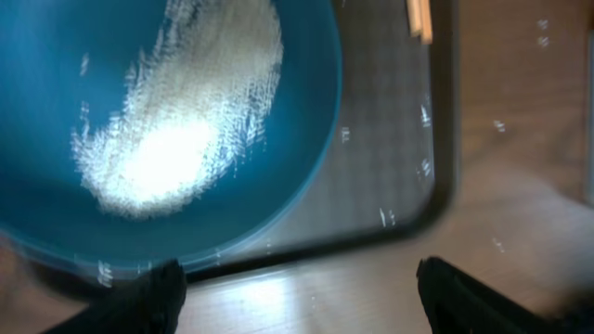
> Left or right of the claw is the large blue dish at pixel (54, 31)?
Left
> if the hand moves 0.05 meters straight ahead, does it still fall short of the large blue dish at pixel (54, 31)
Yes
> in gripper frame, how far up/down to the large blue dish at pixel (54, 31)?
Up 0.067 meters
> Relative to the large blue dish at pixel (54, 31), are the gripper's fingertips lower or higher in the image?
Lower
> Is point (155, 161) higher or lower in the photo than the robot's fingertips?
Higher
